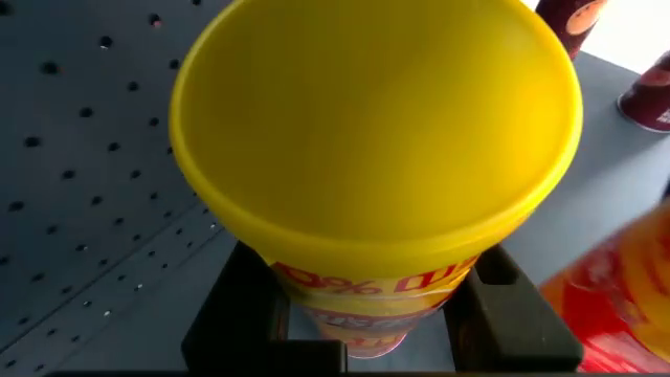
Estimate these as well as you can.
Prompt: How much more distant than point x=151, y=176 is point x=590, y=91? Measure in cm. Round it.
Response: 17

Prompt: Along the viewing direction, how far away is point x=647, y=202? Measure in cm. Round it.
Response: 32

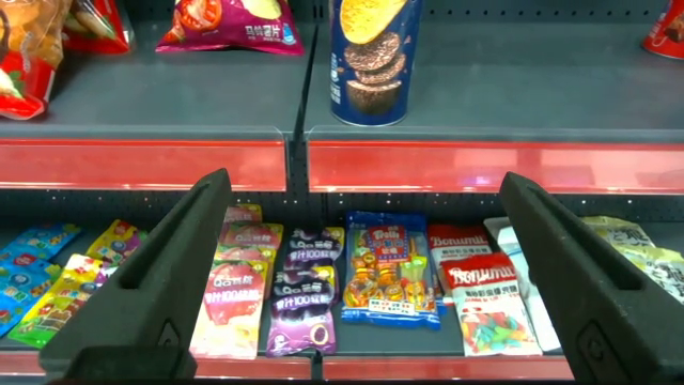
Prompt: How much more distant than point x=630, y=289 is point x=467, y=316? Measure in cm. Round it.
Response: 50

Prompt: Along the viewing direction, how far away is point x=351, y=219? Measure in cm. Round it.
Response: 70

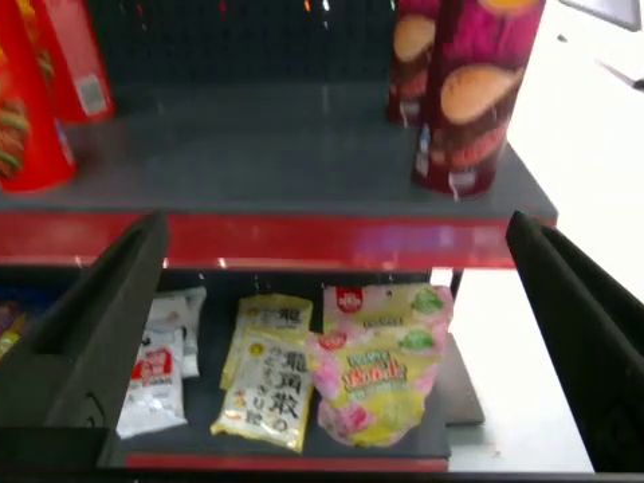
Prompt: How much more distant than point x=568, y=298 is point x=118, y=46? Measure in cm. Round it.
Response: 46

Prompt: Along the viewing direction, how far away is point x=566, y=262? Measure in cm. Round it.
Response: 11

